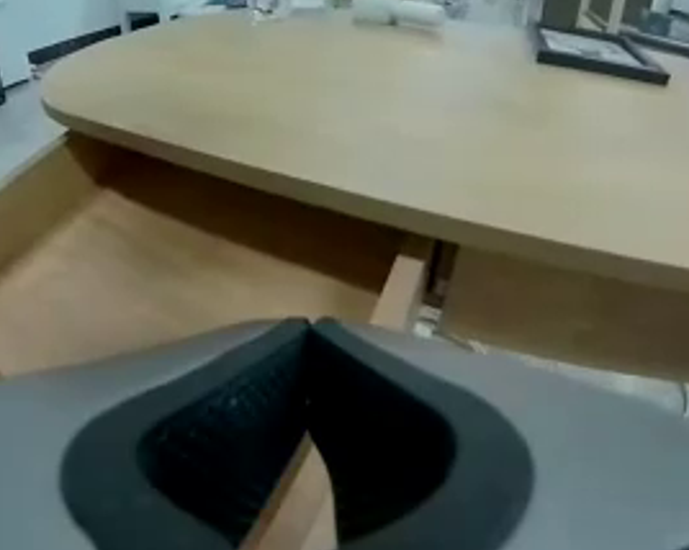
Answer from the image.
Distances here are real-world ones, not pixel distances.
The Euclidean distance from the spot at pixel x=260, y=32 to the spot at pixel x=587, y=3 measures 1.103 metres.
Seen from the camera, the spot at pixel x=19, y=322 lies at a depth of 0.259 metres.
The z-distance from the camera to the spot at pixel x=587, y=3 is 0.892 metres.
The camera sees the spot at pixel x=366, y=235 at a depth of 0.312 metres.
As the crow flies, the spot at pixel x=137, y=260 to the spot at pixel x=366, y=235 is 0.186 metres.
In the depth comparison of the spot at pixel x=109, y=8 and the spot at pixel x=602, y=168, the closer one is the spot at pixel x=602, y=168.
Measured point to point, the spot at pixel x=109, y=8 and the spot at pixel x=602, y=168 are 2.802 metres apart.
